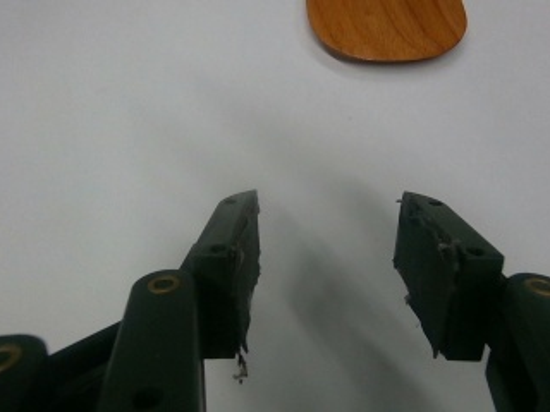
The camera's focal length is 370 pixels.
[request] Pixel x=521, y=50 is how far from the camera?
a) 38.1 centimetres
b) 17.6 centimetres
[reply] b
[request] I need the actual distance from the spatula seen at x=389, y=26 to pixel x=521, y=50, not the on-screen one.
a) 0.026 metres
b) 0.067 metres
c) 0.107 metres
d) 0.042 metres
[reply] b
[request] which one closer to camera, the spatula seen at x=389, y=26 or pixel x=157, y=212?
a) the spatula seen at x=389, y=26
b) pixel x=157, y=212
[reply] b
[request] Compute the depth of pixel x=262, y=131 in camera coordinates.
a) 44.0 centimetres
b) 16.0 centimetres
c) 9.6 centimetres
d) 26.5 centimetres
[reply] b
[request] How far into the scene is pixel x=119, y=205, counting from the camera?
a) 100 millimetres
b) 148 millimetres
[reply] b
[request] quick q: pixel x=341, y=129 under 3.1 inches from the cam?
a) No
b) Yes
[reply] a
